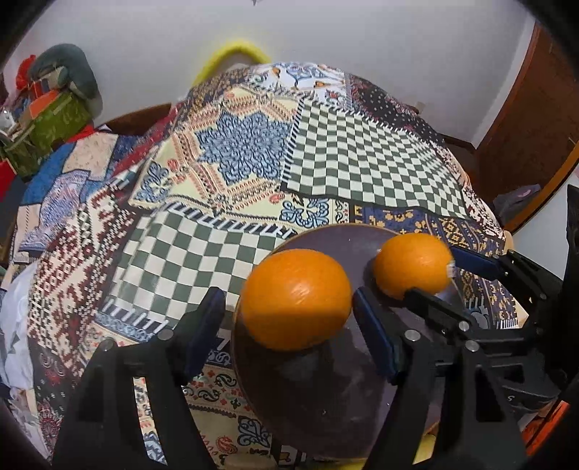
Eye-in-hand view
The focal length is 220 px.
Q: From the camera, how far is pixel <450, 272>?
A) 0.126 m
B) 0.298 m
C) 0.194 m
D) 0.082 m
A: A)
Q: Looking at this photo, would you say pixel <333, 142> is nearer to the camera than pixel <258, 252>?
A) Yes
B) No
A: B)
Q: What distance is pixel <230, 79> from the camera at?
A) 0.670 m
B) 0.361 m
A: B)
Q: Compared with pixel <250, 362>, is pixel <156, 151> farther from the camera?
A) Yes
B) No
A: A)
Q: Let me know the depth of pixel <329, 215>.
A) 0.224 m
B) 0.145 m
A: A)
